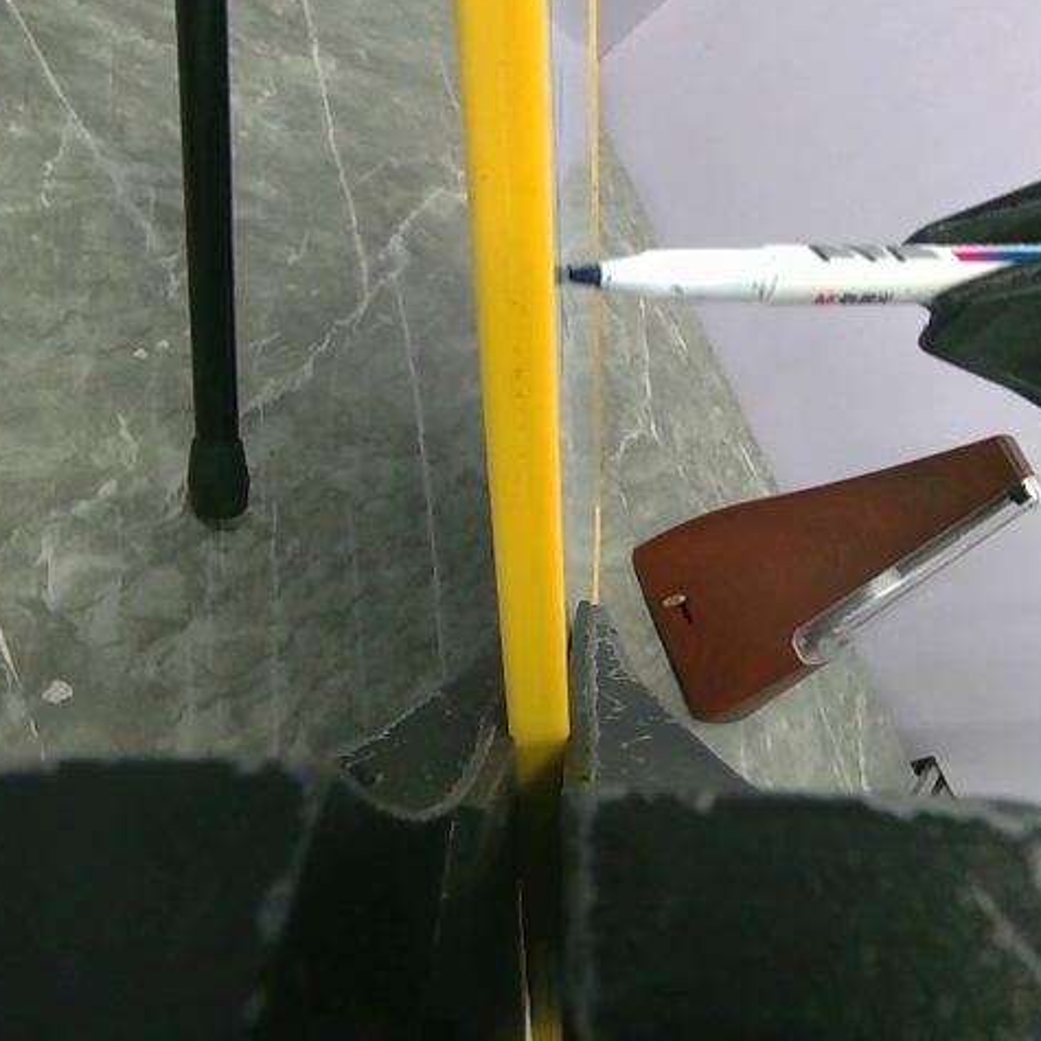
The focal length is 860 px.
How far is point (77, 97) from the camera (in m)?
0.314
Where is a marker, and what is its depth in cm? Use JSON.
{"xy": [827, 275], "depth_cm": 14.2}
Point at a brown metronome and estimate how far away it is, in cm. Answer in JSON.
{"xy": [759, 586], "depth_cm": 44.3}
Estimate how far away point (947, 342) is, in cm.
15.4
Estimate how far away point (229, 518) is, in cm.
28.9
